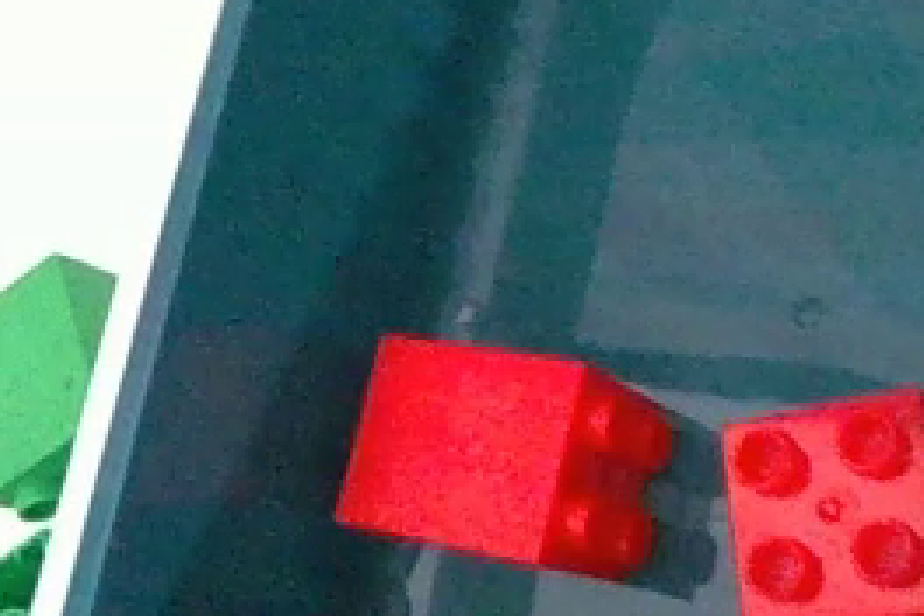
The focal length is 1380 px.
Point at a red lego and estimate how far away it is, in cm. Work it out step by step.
Position in the image: (512, 456)
Opposite edges: (361, 423), (646, 481)
Size in pixels = sqrt((646 - 361)^2 + (481 - 423)^2) = 291 px
Physical size ≈ 4.7 cm
Depth = focal length * physical size / size in pixels = 1380 * 4.7 / 291 = 22.3 cm
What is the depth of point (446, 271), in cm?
25.8
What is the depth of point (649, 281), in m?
0.248
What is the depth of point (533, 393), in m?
0.213
